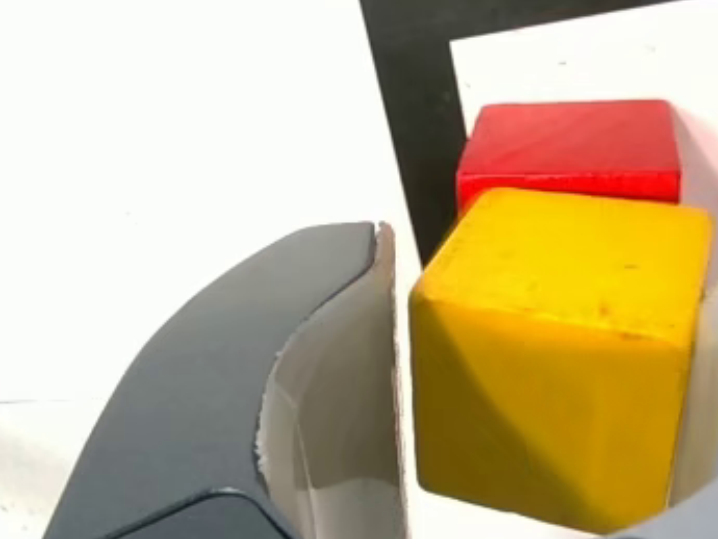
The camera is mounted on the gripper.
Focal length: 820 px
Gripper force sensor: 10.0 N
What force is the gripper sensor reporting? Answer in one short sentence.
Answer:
The gripper force sensor reads 10.0 N.
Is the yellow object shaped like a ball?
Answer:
No, it's a block.
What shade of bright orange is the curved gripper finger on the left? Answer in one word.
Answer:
Grey
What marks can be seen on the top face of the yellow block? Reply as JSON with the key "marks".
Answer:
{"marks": "small dark specks and scuffs"}
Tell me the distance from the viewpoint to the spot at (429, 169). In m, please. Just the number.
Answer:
0.194
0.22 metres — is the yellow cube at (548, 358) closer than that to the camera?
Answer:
yes
